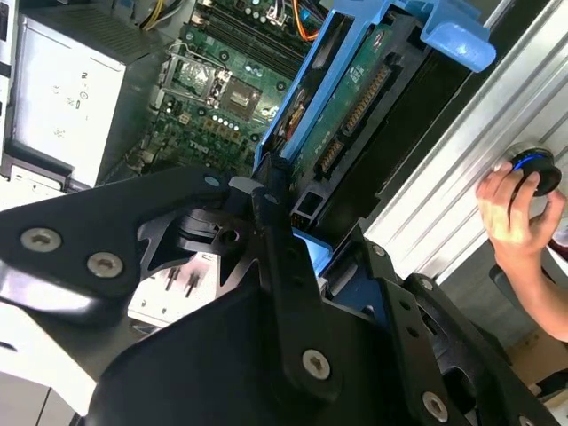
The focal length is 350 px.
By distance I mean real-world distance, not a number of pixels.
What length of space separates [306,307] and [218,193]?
1.85 inches

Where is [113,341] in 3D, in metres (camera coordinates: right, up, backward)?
(-0.031, -0.024, -0.064)

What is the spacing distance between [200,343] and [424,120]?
0.297 ft

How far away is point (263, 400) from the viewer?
0.06 metres

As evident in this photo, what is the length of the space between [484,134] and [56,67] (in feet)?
1.64

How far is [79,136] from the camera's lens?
317mm

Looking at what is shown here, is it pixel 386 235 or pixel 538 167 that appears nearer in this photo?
pixel 538 167

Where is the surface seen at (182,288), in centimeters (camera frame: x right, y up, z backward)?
(-17.9, -13.9, -63.1)

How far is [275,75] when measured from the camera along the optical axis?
0.42 meters

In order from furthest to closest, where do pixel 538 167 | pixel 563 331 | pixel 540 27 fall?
pixel 563 331 → pixel 538 167 → pixel 540 27

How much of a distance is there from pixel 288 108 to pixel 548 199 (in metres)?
0.47

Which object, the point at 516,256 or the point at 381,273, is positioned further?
the point at 516,256

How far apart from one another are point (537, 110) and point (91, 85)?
0.52 metres

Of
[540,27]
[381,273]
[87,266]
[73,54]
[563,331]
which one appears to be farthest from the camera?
[563,331]

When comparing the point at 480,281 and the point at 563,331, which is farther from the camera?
the point at 480,281

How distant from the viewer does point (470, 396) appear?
0.292 feet

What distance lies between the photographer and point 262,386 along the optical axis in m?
0.06

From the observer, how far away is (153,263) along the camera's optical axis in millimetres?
98

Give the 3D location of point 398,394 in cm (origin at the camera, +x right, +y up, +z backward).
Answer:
(2.3, -3.6, -6.9)

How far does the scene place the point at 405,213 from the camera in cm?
54.7

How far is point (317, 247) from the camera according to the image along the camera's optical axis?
0.12 metres

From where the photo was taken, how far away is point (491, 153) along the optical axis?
491mm

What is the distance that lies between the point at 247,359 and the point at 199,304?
63.3 cm
